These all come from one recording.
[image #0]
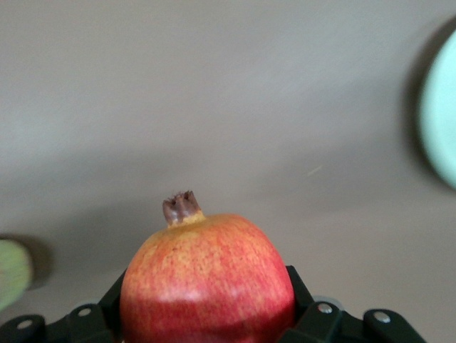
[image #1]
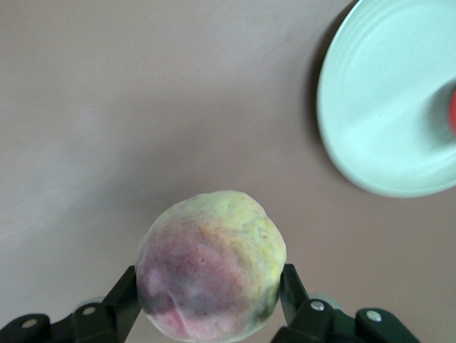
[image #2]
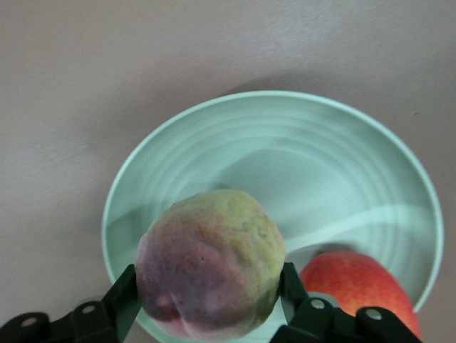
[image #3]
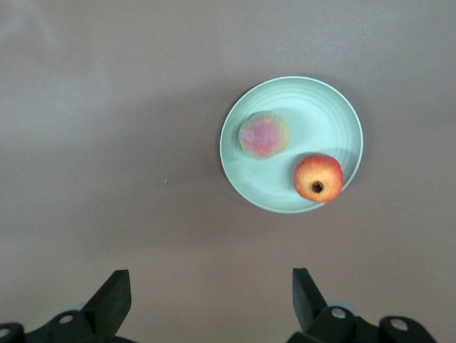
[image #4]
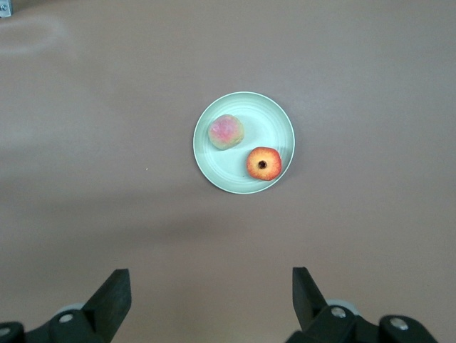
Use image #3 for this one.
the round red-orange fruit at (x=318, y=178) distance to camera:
0.401 m
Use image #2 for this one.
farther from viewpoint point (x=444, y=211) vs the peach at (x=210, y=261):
Point (x=444, y=211)
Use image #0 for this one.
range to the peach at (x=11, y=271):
0.281 m
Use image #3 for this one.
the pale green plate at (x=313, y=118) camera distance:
0.440 m
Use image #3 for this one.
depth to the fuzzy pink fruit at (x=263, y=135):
0.398 m
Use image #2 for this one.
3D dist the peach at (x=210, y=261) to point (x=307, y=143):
0.100 m
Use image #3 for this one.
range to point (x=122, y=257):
0.601 m
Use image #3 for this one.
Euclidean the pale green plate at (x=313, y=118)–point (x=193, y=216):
0.285 m
